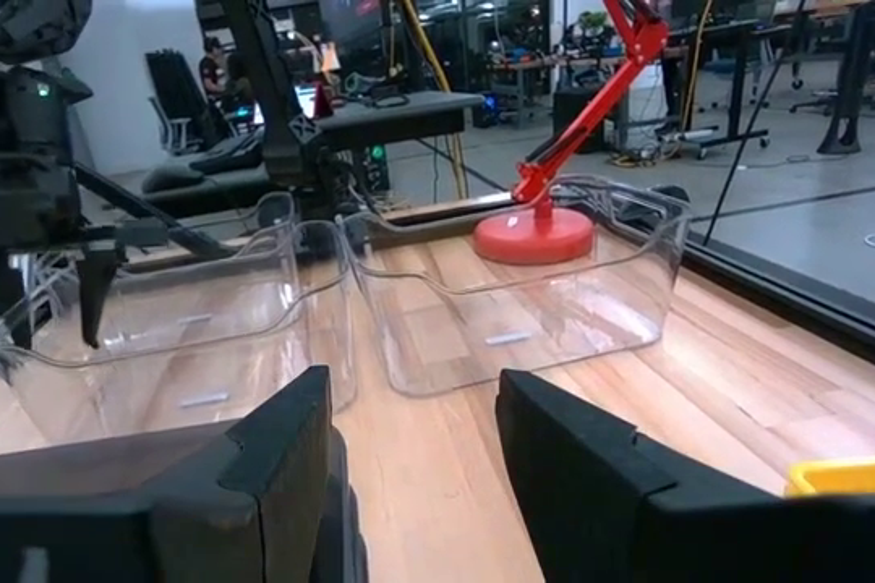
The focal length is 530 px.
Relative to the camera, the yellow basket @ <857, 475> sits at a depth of 195 mm.
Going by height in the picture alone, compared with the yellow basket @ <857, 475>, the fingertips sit higher.
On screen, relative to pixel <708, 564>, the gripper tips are higher.
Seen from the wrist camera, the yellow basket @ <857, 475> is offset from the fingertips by 171 mm right.
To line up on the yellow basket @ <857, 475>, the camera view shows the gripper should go down.
